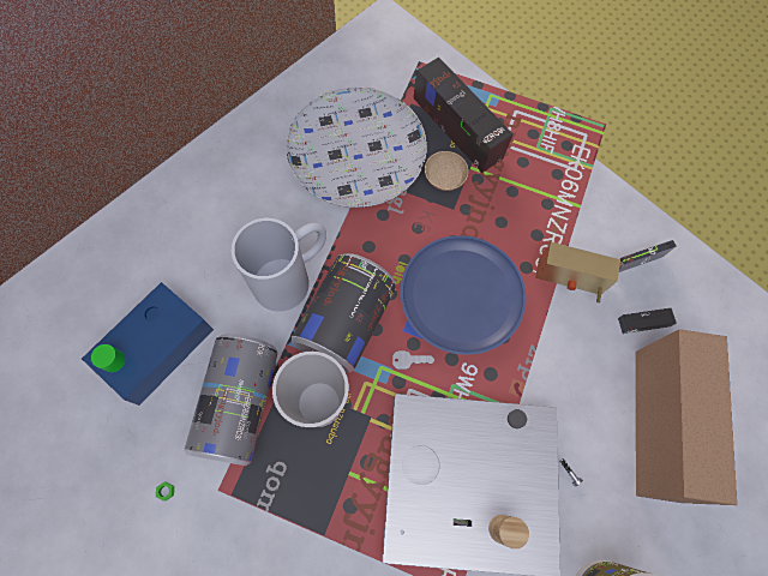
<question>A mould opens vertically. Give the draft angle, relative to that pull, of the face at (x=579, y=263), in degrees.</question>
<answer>90</answer>
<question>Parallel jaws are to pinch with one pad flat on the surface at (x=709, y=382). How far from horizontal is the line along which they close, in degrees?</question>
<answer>90</answer>
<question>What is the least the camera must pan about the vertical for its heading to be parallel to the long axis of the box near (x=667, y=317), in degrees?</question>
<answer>77</answer>
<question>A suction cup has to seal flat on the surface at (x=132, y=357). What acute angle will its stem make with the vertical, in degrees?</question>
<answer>0</answer>
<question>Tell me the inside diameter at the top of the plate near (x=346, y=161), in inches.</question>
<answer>6.8</answer>
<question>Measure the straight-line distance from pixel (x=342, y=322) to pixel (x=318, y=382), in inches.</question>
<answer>3.4</answer>
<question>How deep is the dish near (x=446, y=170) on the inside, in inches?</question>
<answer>0.5</answer>
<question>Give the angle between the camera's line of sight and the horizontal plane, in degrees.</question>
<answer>70</answer>
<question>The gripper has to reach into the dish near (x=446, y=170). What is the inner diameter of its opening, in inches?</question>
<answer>2.0</answer>
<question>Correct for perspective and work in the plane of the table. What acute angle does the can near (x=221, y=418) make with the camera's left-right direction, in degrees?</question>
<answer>80</answer>
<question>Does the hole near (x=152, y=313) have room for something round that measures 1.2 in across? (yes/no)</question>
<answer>no</answer>
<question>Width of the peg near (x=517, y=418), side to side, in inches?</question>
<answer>0.8</answer>
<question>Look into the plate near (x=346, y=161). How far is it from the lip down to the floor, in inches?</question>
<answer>0.5</answer>
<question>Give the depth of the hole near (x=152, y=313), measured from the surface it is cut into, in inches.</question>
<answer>0.2</answer>
